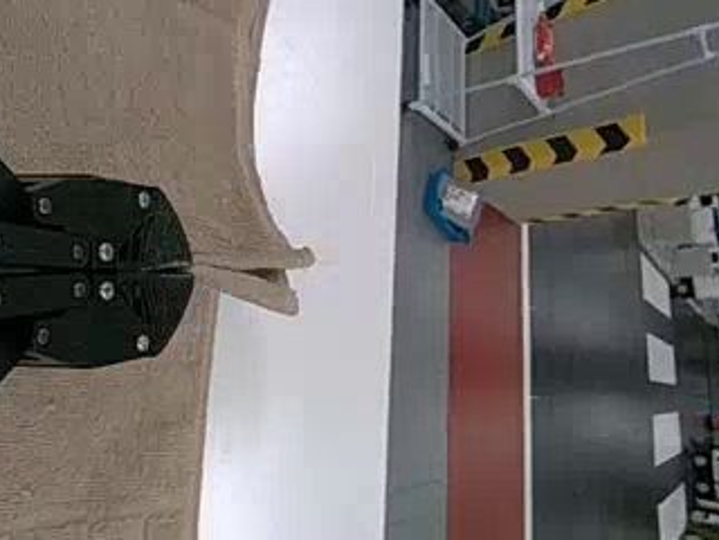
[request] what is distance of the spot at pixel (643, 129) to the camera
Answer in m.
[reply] Its depth is about 1.789 meters.
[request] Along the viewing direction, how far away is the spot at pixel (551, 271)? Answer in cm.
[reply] Approximately 330.8 centimeters.
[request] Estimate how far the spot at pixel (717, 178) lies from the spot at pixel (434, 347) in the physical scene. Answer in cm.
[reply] I'd say 142.5 centimeters.
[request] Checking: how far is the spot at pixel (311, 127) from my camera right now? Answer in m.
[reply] It's roughly 0.396 meters from the lens.
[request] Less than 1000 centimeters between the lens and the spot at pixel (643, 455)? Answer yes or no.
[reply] yes
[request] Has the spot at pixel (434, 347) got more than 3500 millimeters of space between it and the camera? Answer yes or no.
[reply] no
